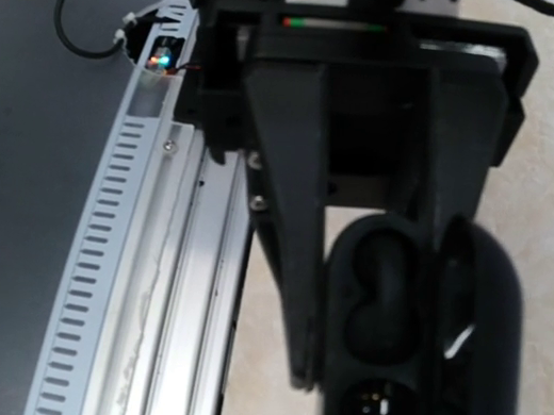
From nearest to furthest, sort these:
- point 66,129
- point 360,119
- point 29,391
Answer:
point 360,119 < point 29,391 < point 66,129

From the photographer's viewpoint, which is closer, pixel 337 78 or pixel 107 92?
pixel 337 78

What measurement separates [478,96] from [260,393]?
0.28 m

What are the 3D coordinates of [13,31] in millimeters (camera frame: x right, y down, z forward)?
(-263, -176, 499)

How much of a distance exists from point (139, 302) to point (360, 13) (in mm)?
288

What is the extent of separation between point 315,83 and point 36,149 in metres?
0.37

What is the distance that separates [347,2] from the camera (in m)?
0.15

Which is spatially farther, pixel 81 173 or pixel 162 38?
pixel 162 38

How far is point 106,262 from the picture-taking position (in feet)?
1.28

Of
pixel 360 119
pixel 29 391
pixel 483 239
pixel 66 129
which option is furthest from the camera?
pixel 66 129

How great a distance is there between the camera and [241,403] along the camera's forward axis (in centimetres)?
35.1

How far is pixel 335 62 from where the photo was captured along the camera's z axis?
135 millimetres

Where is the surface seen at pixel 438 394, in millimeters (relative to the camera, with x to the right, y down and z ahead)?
(32, 37, 101)

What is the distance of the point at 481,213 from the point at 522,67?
299 mm

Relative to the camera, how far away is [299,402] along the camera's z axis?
0.35m

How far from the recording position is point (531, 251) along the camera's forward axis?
1.369ft

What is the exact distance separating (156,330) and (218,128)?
239mm

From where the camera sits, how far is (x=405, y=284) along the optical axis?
107 millimetres

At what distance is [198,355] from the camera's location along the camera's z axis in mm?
365

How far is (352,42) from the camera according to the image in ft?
0.46

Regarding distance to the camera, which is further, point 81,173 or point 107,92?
point 107,92

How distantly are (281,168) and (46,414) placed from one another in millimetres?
303

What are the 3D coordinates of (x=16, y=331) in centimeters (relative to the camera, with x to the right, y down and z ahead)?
(-18.7, 8.9, 36.3)
